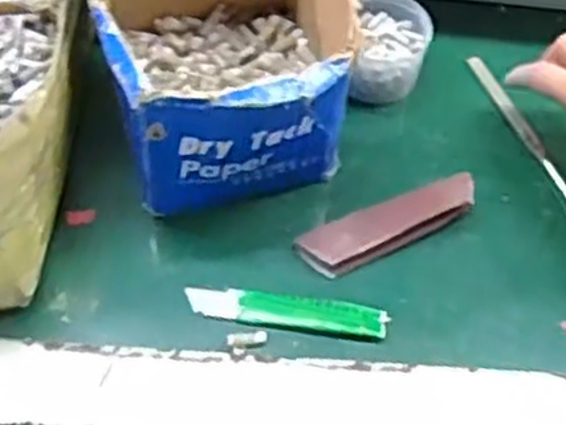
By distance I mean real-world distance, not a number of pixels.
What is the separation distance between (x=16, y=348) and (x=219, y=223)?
14.0 centimetres

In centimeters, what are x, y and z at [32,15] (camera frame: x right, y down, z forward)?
(-13.7, -10.8, 50.8)

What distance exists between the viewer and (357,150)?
2.041ft

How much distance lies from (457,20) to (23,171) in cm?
35.3

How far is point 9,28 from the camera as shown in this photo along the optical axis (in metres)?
0.50

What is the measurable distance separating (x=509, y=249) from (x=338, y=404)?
0.15 m

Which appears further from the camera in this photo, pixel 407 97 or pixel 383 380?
pixel 407 97

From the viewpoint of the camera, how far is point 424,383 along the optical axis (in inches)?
20.65

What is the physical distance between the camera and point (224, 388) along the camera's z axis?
51.7 centimetres

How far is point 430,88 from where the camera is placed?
2.125 ft

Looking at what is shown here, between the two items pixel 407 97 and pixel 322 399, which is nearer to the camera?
pixel 322 399

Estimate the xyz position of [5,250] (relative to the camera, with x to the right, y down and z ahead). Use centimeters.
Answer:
(-14.6, 2.0, 49.8)

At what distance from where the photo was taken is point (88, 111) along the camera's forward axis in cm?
60.6

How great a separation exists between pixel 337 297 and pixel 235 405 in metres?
0.09

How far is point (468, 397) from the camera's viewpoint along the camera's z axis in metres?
0.52

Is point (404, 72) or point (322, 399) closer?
point (322, 399)

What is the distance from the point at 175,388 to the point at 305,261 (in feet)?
0.36

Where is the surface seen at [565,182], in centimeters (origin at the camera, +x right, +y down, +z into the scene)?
(18.6, -2.0, 61.1)

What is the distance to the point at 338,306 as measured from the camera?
55.4 cm

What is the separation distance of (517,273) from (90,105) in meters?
0.29

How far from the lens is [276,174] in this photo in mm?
571
